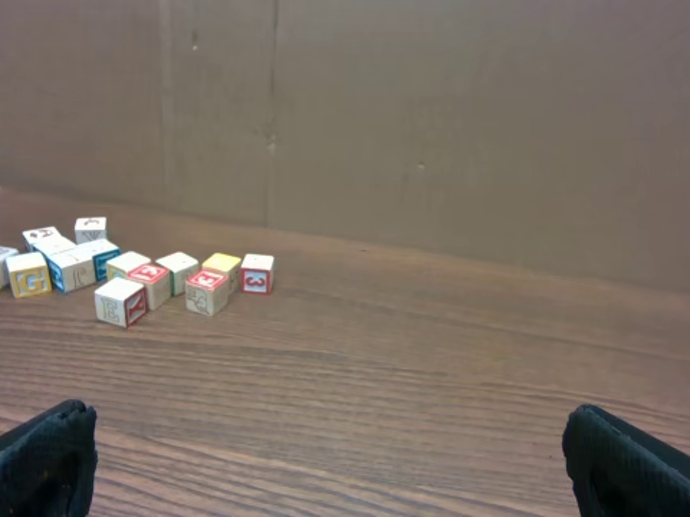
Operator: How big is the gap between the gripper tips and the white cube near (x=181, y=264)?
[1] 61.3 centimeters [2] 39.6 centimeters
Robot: [2]
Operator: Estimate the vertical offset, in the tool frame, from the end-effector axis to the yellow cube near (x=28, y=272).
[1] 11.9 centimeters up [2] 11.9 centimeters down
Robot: [2]
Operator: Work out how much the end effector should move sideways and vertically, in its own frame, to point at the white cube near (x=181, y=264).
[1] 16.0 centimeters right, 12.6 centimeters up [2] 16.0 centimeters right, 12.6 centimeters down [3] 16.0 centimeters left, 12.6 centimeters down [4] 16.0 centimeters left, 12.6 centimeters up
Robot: [3]
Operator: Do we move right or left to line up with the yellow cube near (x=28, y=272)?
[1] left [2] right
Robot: [1]
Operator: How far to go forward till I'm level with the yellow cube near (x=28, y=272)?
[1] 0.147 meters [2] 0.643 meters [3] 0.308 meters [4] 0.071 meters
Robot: [3]
